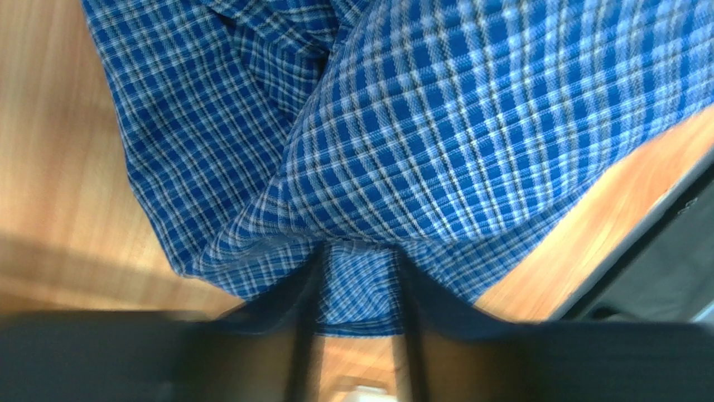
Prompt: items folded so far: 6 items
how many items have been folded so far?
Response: 6 items have been folded so far.

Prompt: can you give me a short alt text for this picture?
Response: a dark two-fingered gripper reaches a blue and white checked cloth on a wooden surface.

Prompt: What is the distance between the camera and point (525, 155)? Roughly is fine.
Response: The depth is 9 centimeters.

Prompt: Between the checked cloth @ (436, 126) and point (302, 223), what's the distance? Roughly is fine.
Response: ~5 centimeters

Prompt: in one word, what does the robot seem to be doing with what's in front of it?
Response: grasping

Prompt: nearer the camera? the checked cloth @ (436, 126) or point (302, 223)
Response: Going with the checked cloth @ (436, 126).

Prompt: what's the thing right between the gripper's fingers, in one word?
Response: cloth

